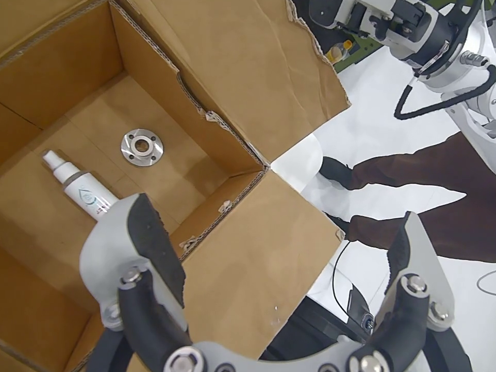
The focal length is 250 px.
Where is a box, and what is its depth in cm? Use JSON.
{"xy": [216, 29], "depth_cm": 23.9}
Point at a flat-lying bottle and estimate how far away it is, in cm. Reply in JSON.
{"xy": [80, 187], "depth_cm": 30.5}
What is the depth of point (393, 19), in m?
0.24
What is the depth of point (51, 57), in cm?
23.6
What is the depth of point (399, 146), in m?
1.55
